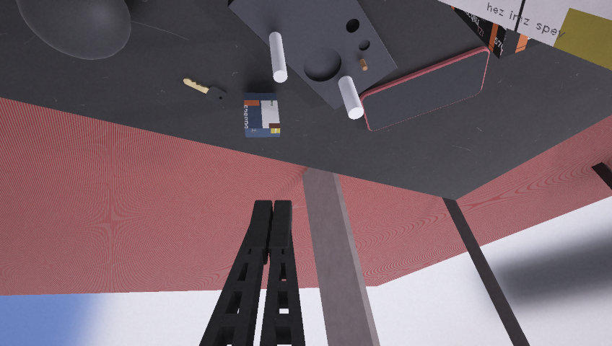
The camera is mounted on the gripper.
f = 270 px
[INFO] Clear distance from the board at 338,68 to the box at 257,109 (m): 0.040
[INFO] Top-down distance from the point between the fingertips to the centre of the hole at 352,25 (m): 0.094
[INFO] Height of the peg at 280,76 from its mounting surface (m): 0.061
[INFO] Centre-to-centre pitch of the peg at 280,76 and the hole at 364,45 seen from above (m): 0.094
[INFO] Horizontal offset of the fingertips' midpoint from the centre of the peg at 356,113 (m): 0.131
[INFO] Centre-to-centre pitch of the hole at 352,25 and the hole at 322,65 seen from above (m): 0.050
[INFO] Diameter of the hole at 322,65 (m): 0.042
